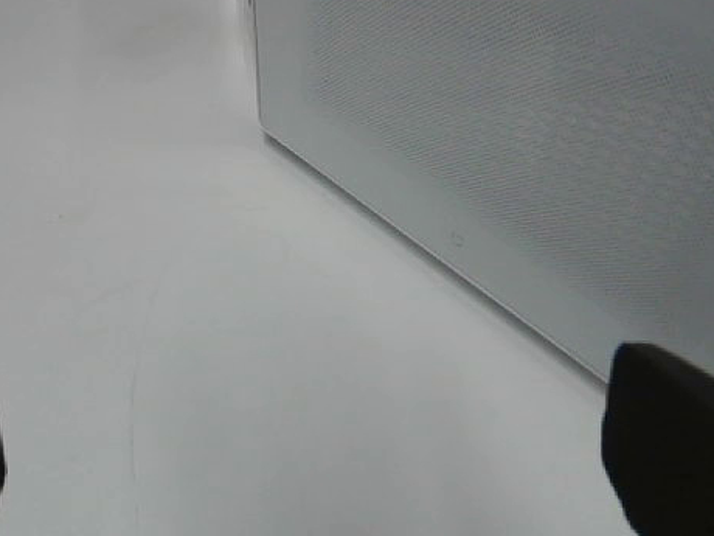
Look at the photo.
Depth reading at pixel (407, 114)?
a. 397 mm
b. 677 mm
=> a.
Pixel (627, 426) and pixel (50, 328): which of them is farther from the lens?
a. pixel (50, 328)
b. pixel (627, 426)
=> a.
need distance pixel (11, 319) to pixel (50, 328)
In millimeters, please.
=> 25 mm
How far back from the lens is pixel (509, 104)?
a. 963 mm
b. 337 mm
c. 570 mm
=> b.
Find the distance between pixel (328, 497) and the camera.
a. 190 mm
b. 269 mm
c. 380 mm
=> c.
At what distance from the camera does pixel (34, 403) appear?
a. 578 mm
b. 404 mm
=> b.
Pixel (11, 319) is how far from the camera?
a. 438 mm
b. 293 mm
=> a.
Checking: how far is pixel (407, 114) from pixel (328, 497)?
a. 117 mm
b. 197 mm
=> b.
